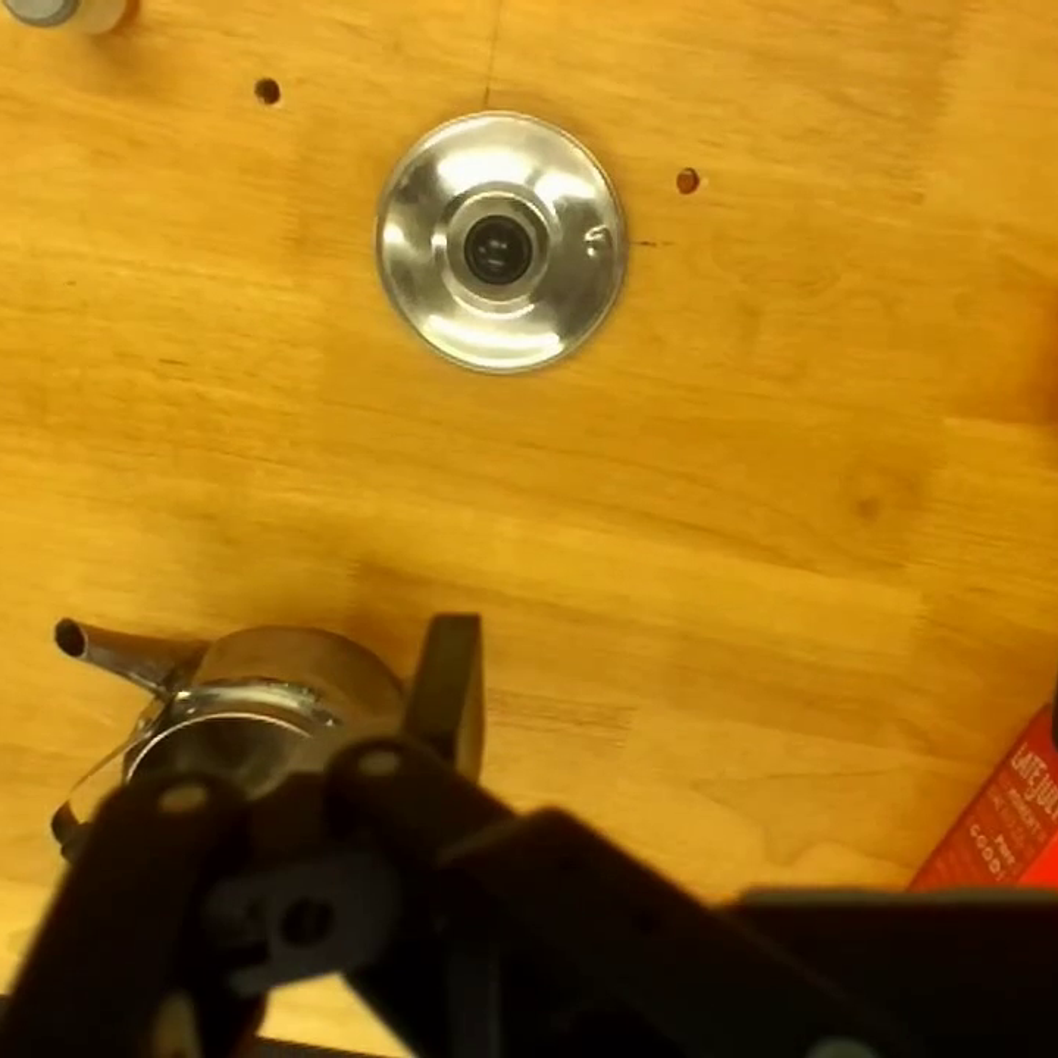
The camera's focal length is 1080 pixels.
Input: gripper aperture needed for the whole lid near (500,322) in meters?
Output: 0.093 m
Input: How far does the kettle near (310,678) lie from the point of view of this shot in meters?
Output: 0.424 m
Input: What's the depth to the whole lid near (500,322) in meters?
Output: 0.407 m
